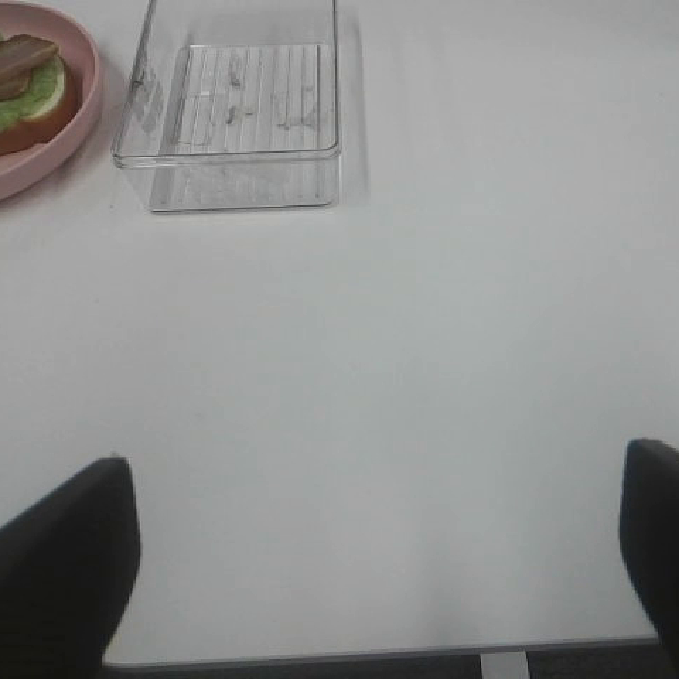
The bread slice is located 439 mm from the end effector's fingertips.
